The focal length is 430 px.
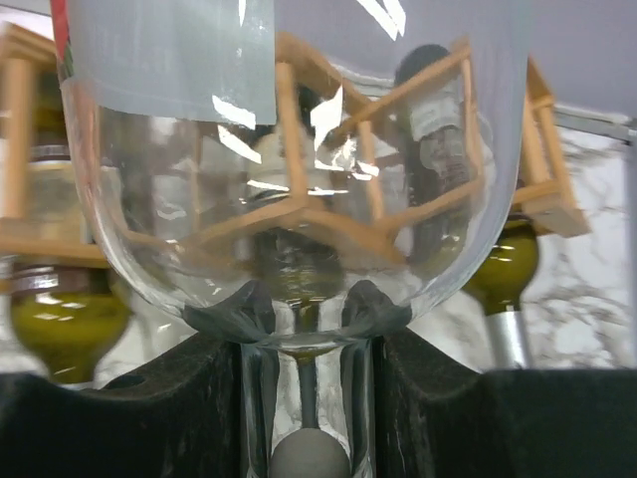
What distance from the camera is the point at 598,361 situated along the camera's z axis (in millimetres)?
478

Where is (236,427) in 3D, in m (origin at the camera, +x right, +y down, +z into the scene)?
(-0.019, 0.043, 0.098)

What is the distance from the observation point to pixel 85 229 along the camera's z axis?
0.888ft

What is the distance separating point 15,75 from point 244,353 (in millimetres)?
236

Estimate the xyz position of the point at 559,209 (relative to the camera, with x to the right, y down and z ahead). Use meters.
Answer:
(0.150, -0.018, 0.263)

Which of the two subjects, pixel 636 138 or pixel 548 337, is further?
pixel 636 138

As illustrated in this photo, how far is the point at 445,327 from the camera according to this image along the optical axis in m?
0.470

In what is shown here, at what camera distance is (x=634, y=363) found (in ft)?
1.607

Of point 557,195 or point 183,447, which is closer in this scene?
point 183,447

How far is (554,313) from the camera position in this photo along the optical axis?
488mm

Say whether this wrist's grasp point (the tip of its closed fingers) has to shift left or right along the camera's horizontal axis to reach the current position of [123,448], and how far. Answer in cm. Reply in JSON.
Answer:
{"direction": "left", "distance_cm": 2.2}

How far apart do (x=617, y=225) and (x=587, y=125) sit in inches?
5.50

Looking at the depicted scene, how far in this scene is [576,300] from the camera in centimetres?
49.5

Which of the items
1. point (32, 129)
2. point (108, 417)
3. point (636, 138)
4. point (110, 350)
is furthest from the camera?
point (636, 138)

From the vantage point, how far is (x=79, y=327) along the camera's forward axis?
267 mm

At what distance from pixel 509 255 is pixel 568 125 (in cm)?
34.7

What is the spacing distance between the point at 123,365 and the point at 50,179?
22.2 centimetres

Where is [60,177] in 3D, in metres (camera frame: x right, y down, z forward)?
(-0.163, -0.039, 0.275)

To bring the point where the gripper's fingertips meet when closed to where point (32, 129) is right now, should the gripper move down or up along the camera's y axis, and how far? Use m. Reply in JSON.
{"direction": "up", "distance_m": 0.080}

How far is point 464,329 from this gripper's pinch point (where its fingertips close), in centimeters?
37.0

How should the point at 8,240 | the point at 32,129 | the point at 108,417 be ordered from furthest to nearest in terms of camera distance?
the point at 32,129 > the point at 8,240 > the point at 108,417

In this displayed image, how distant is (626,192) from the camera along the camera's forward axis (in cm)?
54.5

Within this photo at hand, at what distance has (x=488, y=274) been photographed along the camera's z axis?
320mm

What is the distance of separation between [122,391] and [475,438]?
51 mm

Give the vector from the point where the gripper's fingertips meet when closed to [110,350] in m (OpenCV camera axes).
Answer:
(-0.135, 0.053, 0.137)

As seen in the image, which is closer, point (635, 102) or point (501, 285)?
point (501, 285)
